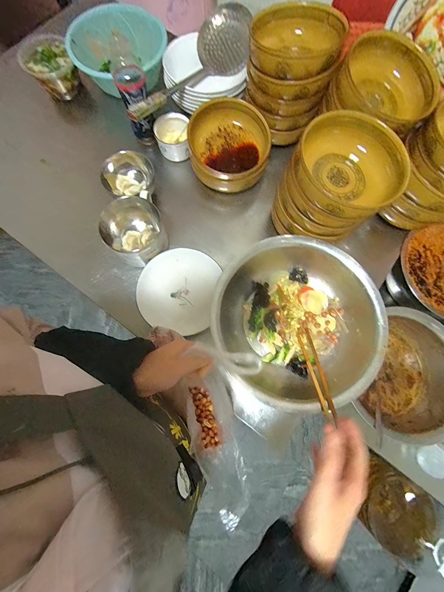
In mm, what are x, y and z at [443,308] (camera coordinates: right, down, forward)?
(564, 32, 598)

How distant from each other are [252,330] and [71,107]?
2.843ft

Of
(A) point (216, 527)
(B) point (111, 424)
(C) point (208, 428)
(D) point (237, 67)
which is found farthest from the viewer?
(A) point (216, 527)

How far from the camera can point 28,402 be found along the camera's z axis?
0.173 m

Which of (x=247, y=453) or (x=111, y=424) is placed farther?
(x=247, y=453)

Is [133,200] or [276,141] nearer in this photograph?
[133,200]

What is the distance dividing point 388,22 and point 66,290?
63.11 inches

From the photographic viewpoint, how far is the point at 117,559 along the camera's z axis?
6.84 inches

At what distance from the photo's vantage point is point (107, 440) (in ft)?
0.704

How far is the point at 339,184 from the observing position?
1.503 ft

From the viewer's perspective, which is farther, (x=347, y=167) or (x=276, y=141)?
(x=276, y=141)

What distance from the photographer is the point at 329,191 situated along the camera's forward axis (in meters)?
0.446

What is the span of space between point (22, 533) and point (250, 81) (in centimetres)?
82.1

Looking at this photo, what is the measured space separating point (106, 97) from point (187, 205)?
480mm

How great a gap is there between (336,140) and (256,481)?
4.391 ft

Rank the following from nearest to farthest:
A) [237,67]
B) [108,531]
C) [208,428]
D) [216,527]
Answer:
[108,531] → [208,428] → [237,67] → [216,527]

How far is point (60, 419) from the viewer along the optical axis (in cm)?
18.7

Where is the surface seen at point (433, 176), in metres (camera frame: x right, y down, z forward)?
(0.424, -0.240, 0.470)

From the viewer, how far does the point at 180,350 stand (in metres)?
0.311

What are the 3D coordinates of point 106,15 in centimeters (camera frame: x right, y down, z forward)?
(-32.1, -78.2, 65.5)

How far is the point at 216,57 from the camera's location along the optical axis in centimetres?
65.5

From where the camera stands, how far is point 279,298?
1.810 ft

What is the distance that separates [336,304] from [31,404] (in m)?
0.552
